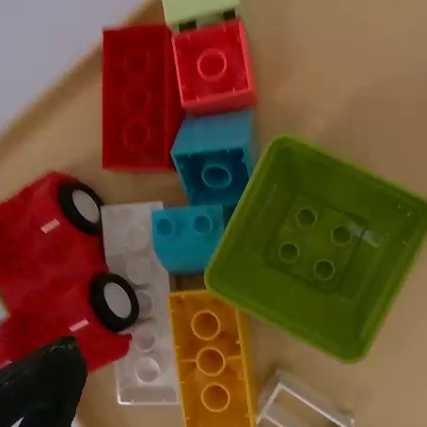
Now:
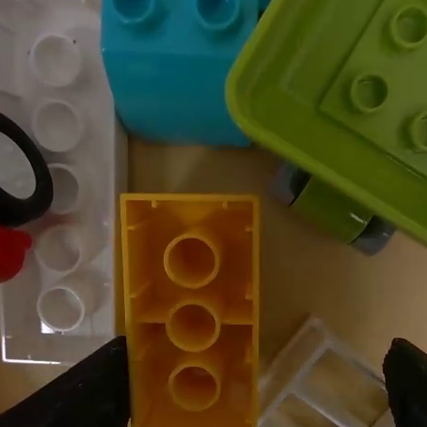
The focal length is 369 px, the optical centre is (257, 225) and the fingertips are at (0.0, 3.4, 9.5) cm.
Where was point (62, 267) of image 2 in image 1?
[146, 347]
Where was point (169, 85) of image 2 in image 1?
[187, 258]
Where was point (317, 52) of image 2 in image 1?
[260, 233]
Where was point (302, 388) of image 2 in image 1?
[271, 414]
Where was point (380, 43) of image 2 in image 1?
[291, 227]
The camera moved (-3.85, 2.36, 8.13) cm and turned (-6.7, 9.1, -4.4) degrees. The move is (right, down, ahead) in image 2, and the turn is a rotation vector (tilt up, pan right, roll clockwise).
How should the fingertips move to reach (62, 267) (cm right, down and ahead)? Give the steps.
Same point in image 1: (146, 347)
Lens distortion: small
Corrected for the turn = (146, 347) rotated by (6.7, -9.1, 4.4) degrees = (75, 296)
Parallax in y = 296 − 267 = 29 px
Pixels from centre = 296 − 225 = 71 px
Depth = (focal length × move down − pixels from centre × move ahead) ÷ parallax = (369 × 2.36 − 71 × 8.13) ÷ 29 = (870.84 − 577.23) ÷ 29 = 293.61 ÷ 29 = 10.1 cm
Right of the camera = (x − centre x) × depth ÷ focal length = (62 − 257) × 10.1 ÷ 369 = -5.3 cm
Down from the camera = (y − centre y) × depth ÷ focal length = (267 − 225) × 10.1 ÷ 369 = 1.1 cm
Offset = (right, down, depth) − fingertips = (-5.3, 1.1, 10.1) − (0.0, 3.4, 9.5) = (-5.3, -2.3, 0.6) cm
Would the fingertips close on that exact spot? no
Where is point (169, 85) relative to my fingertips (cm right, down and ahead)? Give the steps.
Same point in image 1: (187, 258)
Lens distortion: small
Corrected for the turn = (187, 258) rotated by (6.7, -9.1, 4.4) degrees = (123, 207)
Parallax in y = 207 − 85 = 122 px
Pixels from centre = 207 − 225 = -18 px
Depth = (focal length × move down − pixels from centre × move ahead) ÷ parallax = (369 × 2.36 − (-18) × 8.13) ÷ 122 = (870.84 − (-146.34)) ÷ 122 = 1017.18 ÷ 122 = 8.3 cm
Right of the camera = (x − centre x) × depth ÷ focal length = (169 − 257) × 8.3 ÷ 369 = -2.0 cm
Down from the camera = (y − centre y) × depth ÷ focal length = (85 − 225) × 8.3 ÷ 369 = -3.1 cm
Offset = (right, down, depth) − fingertips = (-2.0, -3.1, 8.3) − (0.0, 3.4, 9.5) = (-2.0, -6.5, -1.2) cm
Would the fingertips close on that exact spot? no
